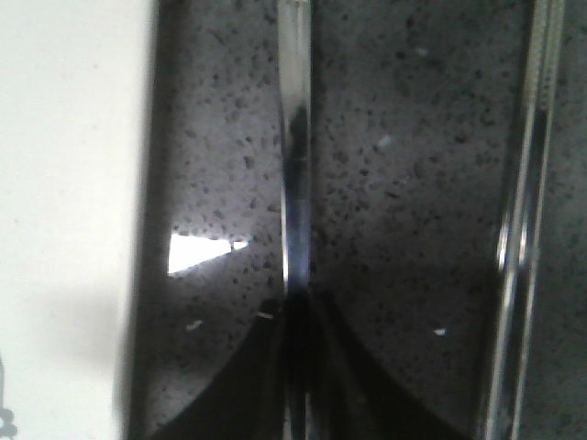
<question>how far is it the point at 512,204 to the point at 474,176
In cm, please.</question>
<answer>Best guess: 1.3 cm.</answer>
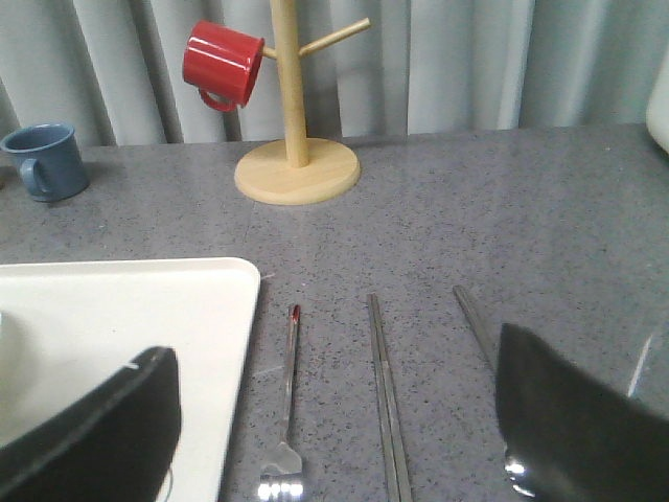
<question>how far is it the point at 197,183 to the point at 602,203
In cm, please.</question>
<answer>Best guess: 44.4 cm.</answer>
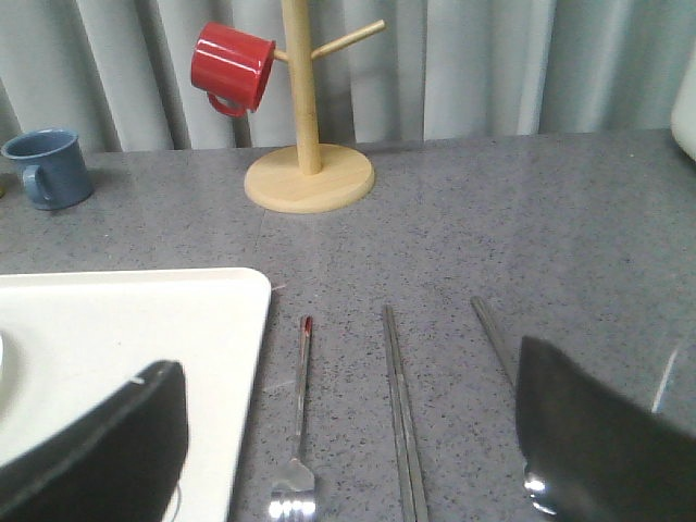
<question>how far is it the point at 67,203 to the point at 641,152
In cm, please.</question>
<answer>Best guess: 65.5 cm.</answer>
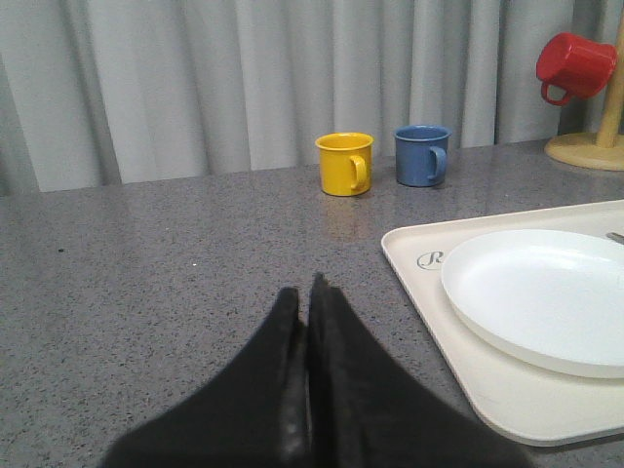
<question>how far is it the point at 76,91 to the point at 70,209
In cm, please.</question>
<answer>Best guess: 16.8 cm.</answer>
